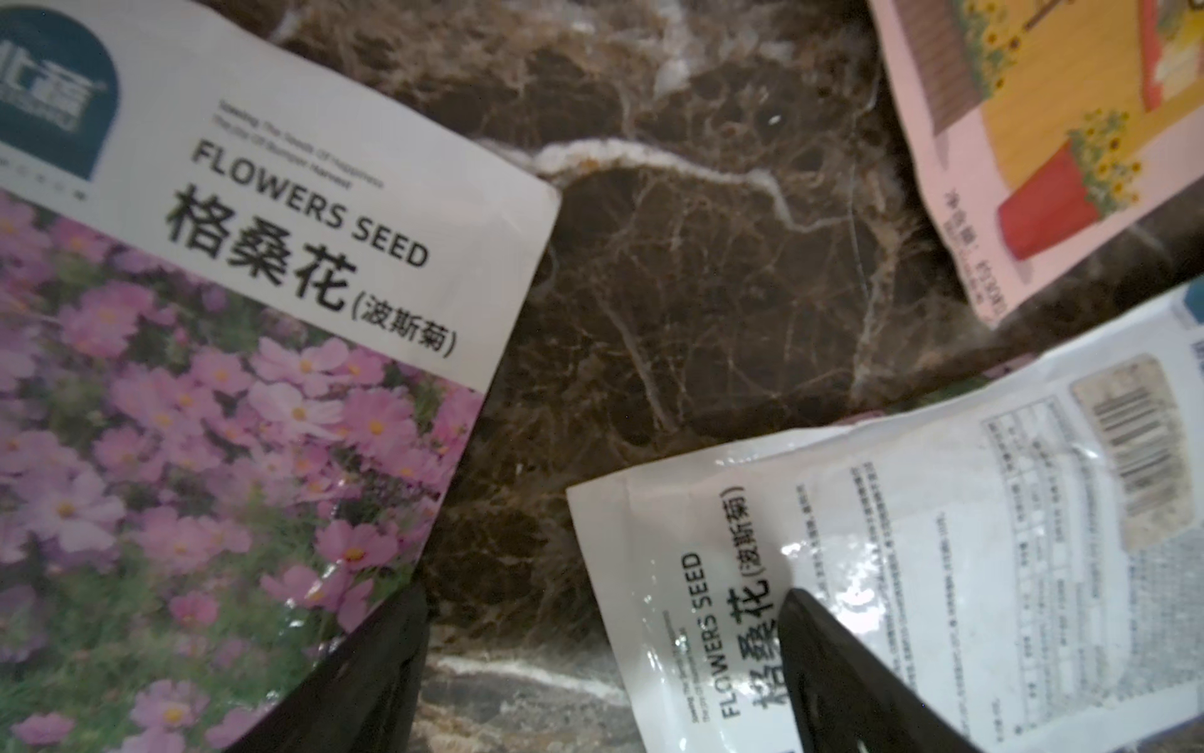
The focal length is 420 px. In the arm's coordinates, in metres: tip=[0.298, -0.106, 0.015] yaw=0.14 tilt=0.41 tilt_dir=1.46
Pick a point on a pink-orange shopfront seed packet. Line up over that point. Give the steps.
Pink-orange shopfront seed packet: at (1051, 95)
Where the gripper would land: (596, 614)
Error right in the image ≈ 0.103 m
Error up in the image ≈ 0.109 m
Image right, in the arm's axes = (cos(yaw), sin(yaw)) = (cos(0.14), sin(0.14)) = (0.990, 0.140)
Image up, in the arm's axes = (-sin(yaw), cos(yaw)) = (-0.140, 0.990)
Move = error right · image right + error up · image up = 0.103 · (0.990, 0.140) + 0.109 · (-0.140, 0.990) = (0.087, 0.122) m
Target = tip + move = (0.298, -0.106) + (0.087, 0.122) = (0.385, 0.016) m
Length of the move = √(0.087² + 0.122²) = 0.150 m
Lined up before the move (within 0.02 m)? 0.150 ≥ 0.02, so no
